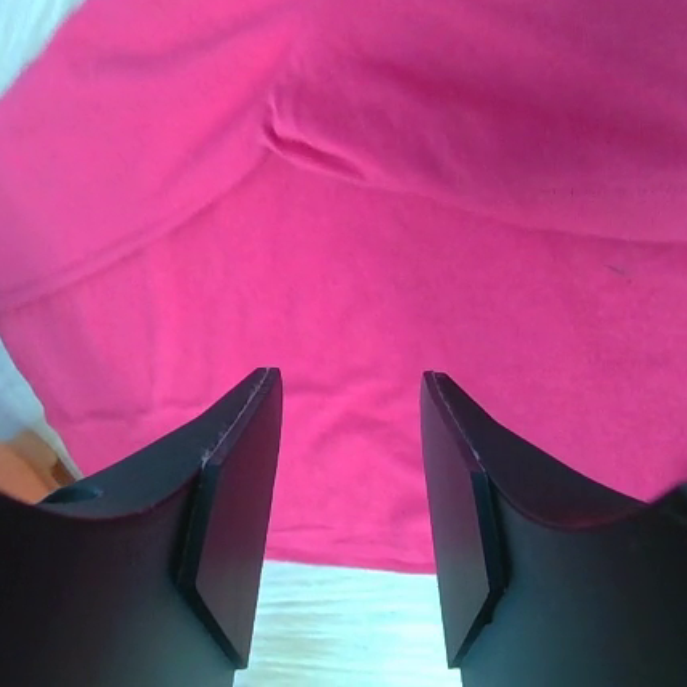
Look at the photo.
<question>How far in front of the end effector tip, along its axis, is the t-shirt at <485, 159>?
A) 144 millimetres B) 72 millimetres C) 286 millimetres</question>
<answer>B) 72 millimetres</answer>
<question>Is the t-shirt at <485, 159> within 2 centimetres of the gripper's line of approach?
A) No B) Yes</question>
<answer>A) No</answer>
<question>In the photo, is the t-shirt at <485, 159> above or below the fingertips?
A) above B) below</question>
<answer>A) above</answer>
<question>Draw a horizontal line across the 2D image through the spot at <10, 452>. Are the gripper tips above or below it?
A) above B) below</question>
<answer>A) above</answer>
